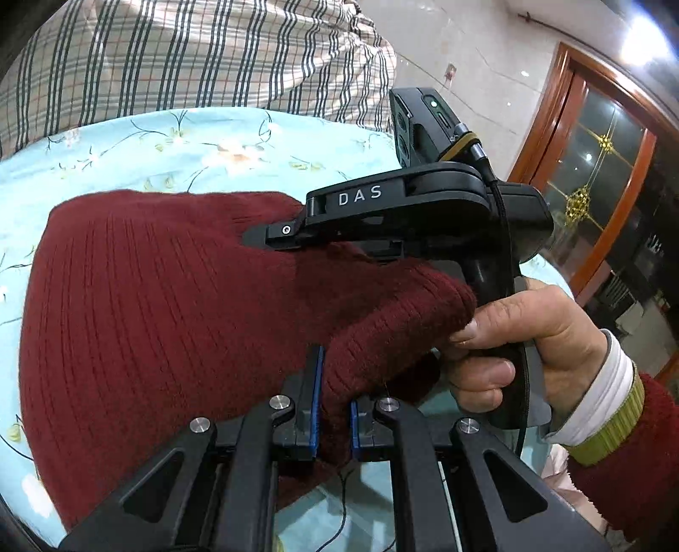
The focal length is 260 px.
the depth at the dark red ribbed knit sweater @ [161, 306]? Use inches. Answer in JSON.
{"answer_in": 4.3}

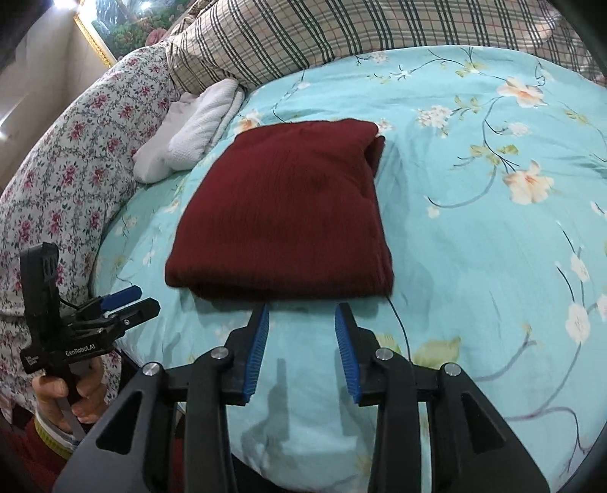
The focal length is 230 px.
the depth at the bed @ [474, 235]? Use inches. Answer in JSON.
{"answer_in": 6.1}

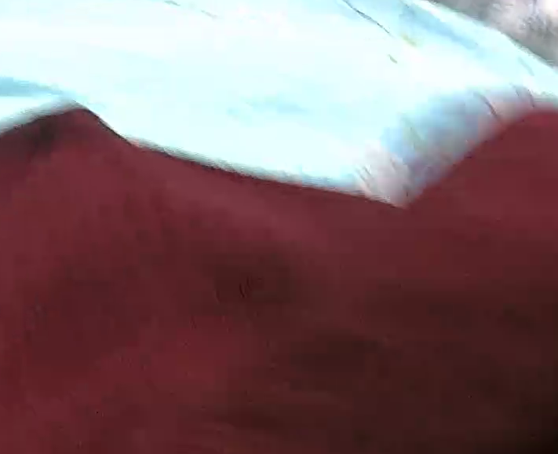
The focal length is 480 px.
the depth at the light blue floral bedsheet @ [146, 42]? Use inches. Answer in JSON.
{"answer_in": 11.6}

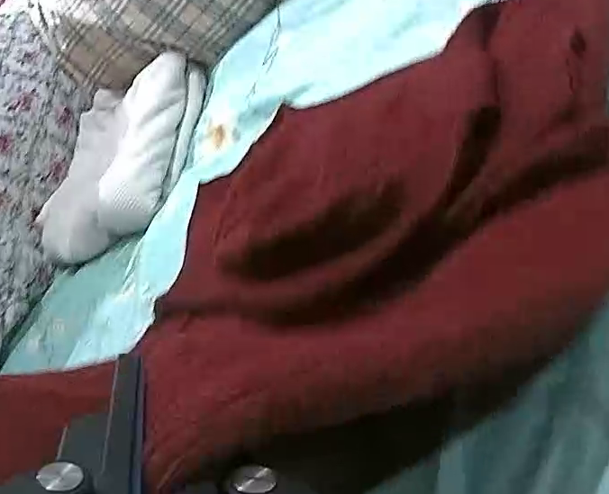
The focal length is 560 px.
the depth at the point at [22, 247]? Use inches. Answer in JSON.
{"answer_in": 33.1}

